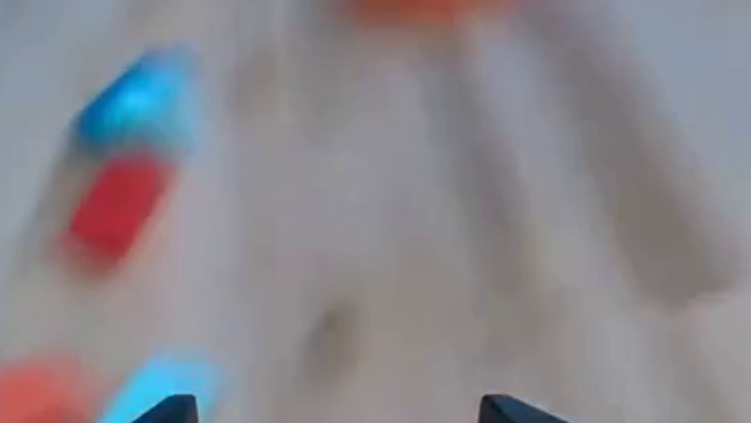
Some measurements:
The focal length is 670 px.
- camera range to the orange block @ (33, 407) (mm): 245
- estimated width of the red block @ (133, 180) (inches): 1.3
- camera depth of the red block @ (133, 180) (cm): 32.7
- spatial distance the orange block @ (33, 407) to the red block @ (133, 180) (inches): 5.1
